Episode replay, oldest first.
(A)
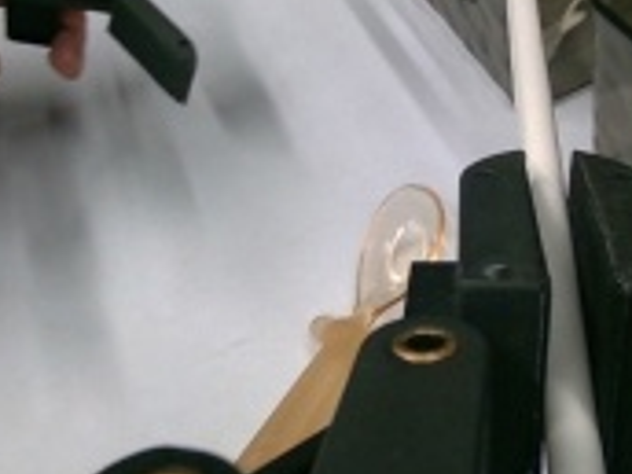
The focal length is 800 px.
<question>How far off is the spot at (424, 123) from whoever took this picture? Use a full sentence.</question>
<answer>From where the picture was taken, the spot at (424, 123) is about 307 millimetres away.</answer>
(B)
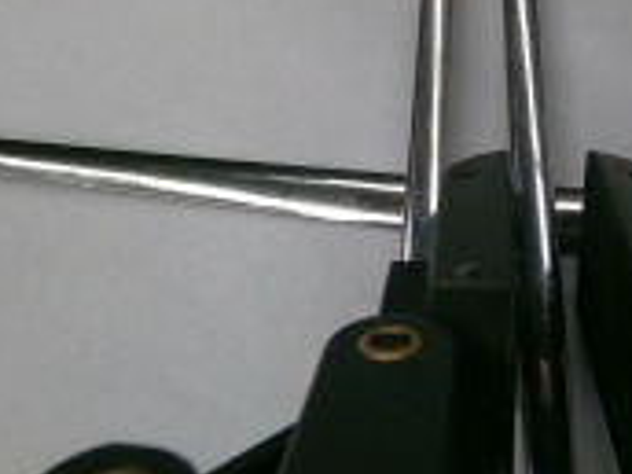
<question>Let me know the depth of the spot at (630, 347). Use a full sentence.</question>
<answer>The spot at (630, 347) lies at roughly 72 millimetres from the camera.</answer>
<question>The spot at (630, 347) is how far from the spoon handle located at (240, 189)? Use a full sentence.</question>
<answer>The 3D distance between the spoon handle located at (240, 189) and the spot at (630, 347) comes to 63 millimetres.</answer>
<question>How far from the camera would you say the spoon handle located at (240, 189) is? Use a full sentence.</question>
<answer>The camera's distance to the spoon handle located at (240, 189) comes out to 118 millimetres.</answer>
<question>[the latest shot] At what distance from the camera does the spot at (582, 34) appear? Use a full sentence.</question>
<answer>Along the camera's viewing axis, the spot at (582, 34) is 114 millimetres out.</answer>
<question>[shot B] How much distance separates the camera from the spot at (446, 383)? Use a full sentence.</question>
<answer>Looking through the camera, the spot at (446, 383) is about 64 millimetres away.</answer>
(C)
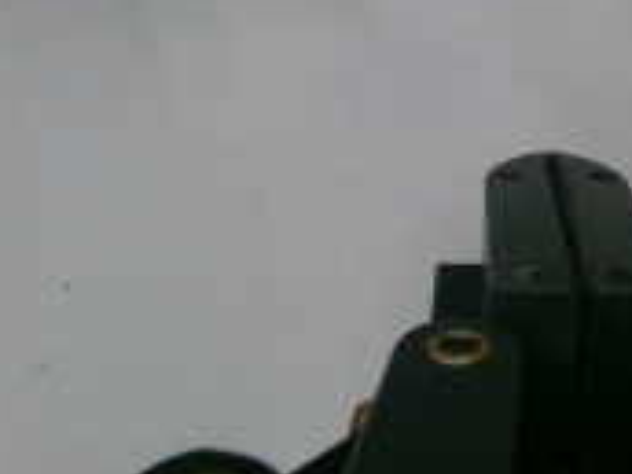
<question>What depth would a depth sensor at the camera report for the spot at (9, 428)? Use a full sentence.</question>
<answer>The distance from the camera to the spot at (9, 428) is 144 millimetres.</answer>
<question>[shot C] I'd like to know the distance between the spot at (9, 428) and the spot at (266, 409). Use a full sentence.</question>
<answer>The distance of the spot at (9, 428) from the spot at (266, 409) is about 44 millimetres.</answer>
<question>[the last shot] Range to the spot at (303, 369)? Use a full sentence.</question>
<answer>The spot at (303, 369) sits 132 millimetres from the camera.</answer>
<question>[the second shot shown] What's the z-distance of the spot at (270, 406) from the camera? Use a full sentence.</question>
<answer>Along the camera's viewing axis, the spot at (270, 406) is 110 millimetres out.</answer>
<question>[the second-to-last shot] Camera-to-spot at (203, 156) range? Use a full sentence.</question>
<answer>From where the picture was taken, the spot at (203, 156) is about 121 millimetres away.</answer>
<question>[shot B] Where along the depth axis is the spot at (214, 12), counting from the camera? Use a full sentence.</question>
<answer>From the look of it, the spot at (214, 12) is 127 millimetres from the camera.</answer>
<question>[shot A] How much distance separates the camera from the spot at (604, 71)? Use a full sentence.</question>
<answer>The camera is separated from the spot at (604, 71) by 222 millimetres.</answer>
